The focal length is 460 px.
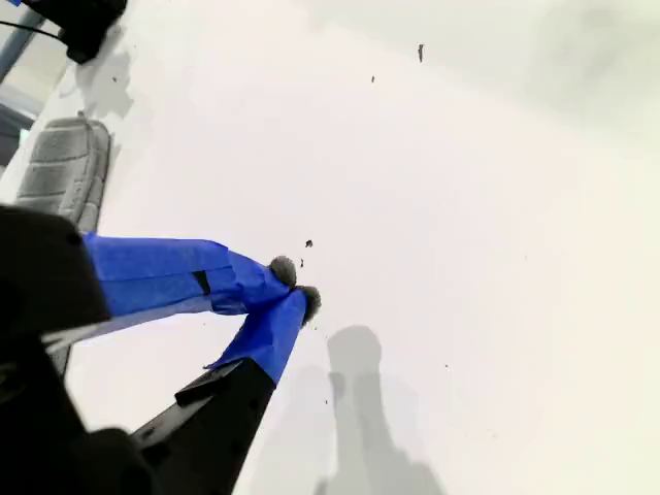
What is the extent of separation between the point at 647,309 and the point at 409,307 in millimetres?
65

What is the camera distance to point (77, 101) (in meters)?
0.55

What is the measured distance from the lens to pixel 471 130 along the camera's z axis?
0.16 meters

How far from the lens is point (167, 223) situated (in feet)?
0.94

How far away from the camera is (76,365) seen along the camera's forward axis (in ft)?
0.96

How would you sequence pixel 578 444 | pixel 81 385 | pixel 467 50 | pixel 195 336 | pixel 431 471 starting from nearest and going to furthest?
pixel 578 444 → pixel 431 471 → pixel 467 50 → pixel 195 336 → pixel 81 385

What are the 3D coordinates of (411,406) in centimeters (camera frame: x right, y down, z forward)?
(2.3, 4.8, 14.0)

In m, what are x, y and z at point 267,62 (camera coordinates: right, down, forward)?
(-0.039, -0.108, 0.273)

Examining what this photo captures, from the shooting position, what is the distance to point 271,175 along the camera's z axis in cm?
23.0

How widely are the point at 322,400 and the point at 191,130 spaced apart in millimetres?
217

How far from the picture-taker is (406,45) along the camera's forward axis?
0.640ft

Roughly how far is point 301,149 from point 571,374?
0.496 feet

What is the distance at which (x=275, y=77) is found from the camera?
26.1cm

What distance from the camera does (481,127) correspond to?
6.15 inches

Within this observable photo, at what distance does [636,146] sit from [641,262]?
31 millimetres

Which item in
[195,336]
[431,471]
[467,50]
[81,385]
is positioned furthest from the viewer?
[81,385]

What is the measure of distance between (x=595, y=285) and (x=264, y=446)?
0.12 m

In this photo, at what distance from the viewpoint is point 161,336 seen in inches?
9.53

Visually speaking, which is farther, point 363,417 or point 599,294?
point 363,417

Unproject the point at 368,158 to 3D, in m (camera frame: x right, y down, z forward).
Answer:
(0.014, -0.036, 0.188)

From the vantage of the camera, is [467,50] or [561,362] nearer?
[561,362]

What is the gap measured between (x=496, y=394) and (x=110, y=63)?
1.740 ft

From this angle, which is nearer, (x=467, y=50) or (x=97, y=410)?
(x=467, y=50)
